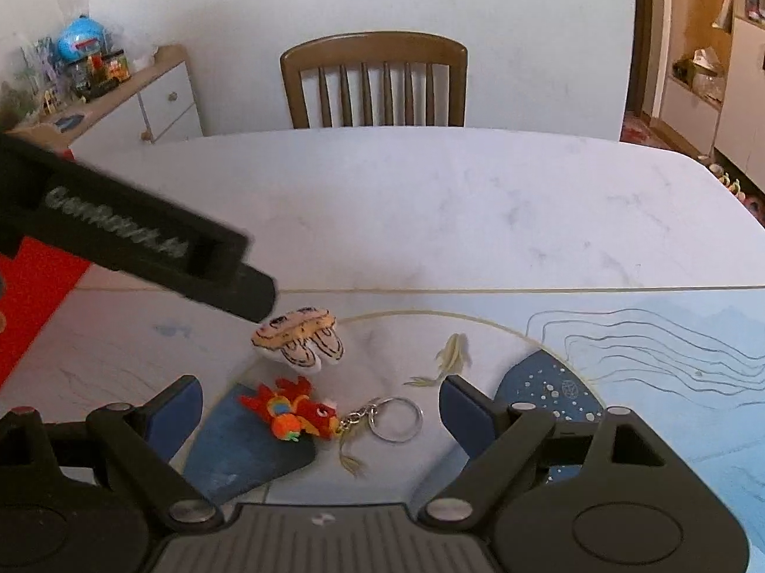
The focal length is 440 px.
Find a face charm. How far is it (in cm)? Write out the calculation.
Pixel: (298, 336)
Opposite edges: (263, 355), (336, 331)
Size in pixels = √((336 - 263)² + (355 - 331)²) = 77 px
Physical size ≈ 4.5 cm
Depth = focal length × physical size / size in pixels = 440 × 4.5 / 77 = 25.7 cm
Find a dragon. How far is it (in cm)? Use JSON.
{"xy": [294, 409], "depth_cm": 23.1}
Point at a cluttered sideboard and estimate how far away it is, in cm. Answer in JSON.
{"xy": [109, 81], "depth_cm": 87.2}
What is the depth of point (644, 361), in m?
0.227
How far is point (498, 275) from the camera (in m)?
0.308
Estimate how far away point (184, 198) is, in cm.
45.3
